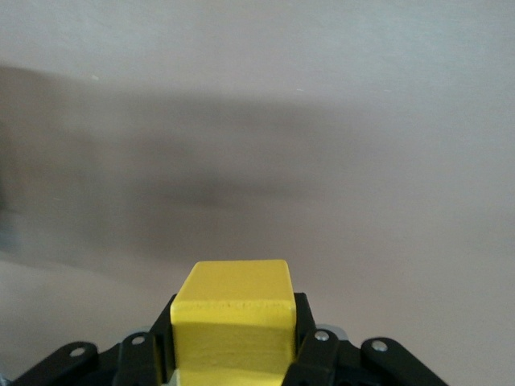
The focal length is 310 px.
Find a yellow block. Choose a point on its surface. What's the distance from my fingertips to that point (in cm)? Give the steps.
Where the fingertips would meet: at (239, 307), depth ≈ 16.4 cm
Yellow block: at (233, 307), depth ≈ 12.1 cm
Ahead = object depth − fingertip depth = 12.1 − 16.4 = -4.3 cm
Right of the fingertips ≈ 0.1 cm
Down from the fingertips ≈ -1.5 cm
Total distance = √(ahead² + right² + down²) = √((-4.3)² + 0.1² + (-1.5)²) = 4.6 cm
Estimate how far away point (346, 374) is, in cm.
10.3
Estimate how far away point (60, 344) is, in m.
0.707
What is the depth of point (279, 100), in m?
0.403
